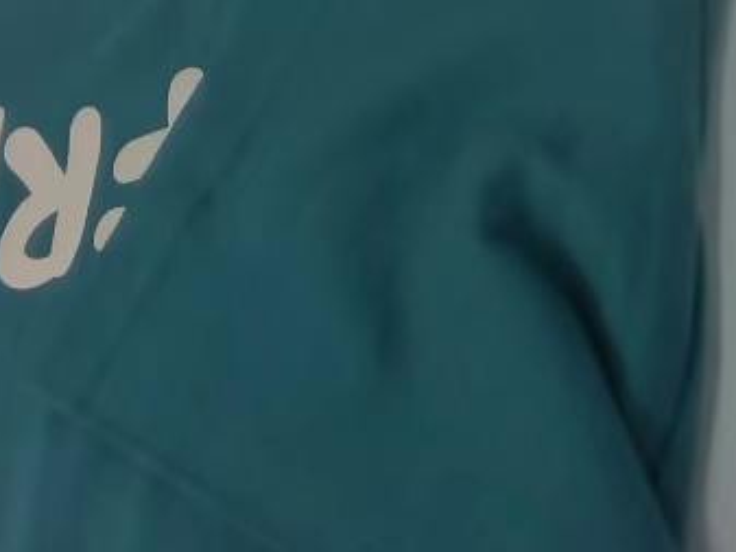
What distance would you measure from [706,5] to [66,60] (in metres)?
0.19

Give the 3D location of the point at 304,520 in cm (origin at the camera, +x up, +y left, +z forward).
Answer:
(-5.0, 1.3, 27.3)

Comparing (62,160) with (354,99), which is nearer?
(354,99)

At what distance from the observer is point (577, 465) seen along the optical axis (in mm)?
239

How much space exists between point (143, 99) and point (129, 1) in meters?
0.04

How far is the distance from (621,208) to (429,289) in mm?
44

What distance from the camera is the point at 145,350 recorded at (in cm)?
31.6

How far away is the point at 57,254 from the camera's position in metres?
0.35

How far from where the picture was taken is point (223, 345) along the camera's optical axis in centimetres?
30.2

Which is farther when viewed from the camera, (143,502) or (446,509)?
(143,502)

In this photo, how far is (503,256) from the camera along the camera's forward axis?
265 mm

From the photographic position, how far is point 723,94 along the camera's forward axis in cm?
26.3

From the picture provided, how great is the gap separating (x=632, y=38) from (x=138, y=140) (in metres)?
0.14

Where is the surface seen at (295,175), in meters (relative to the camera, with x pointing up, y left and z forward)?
(0.024, 0.017, 0.310)

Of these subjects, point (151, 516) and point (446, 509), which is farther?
point (151, 516)

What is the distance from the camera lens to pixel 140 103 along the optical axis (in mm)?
353

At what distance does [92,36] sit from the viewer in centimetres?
37.5

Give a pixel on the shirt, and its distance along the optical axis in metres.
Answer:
(324, 7), 0.327 metres
